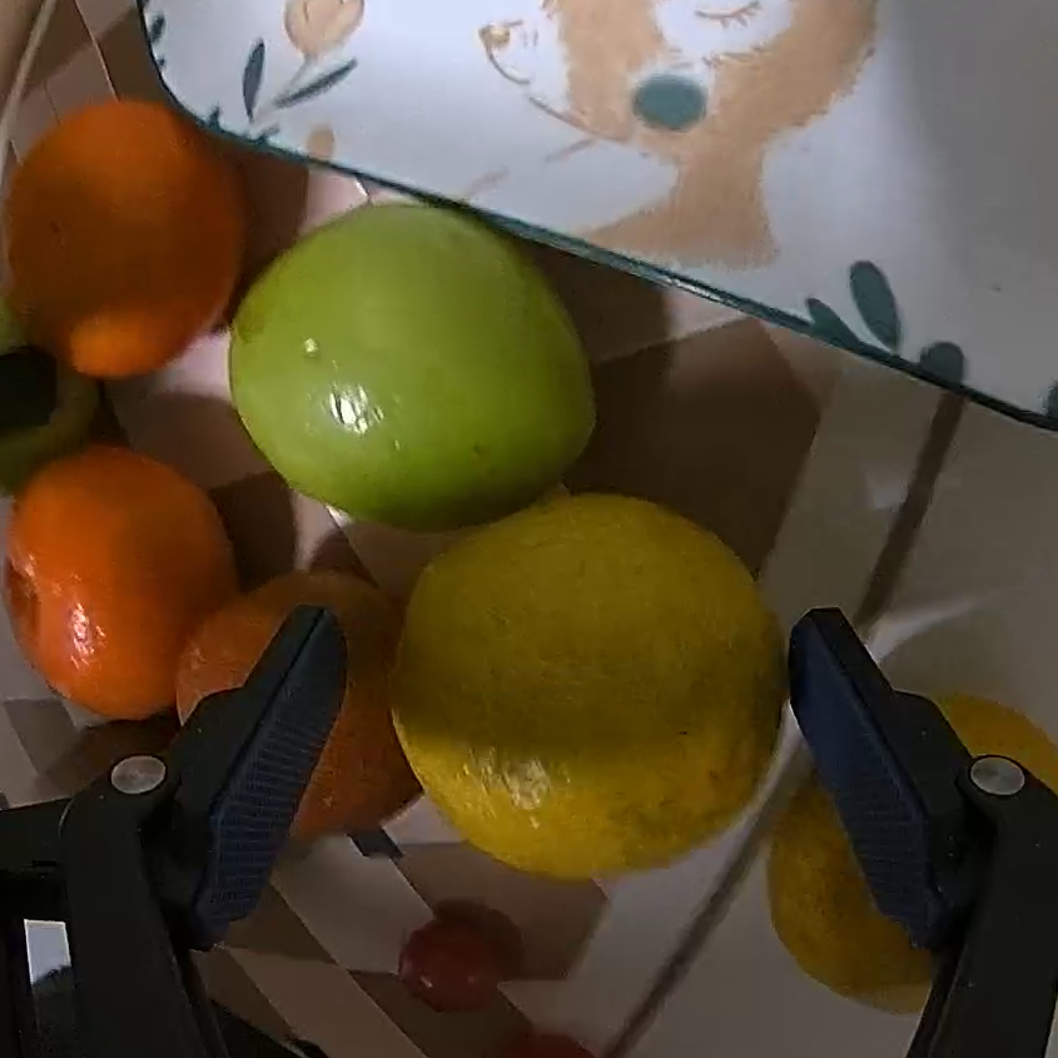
Using a depth slice that isolates whichever of the green apple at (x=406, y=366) and the dark red fruit at (x=461, y=954) is nearer, would the slice contain the dark red fruit at (x=461, y=954)?
Options: yes | no

no

Reading the photo as a north-up map, which of the green apple or the dark red fruit at (x=461, y=954) would you reach first when walking in from its northern edge?
Options: the dark red fruit | the green apple

the green apple

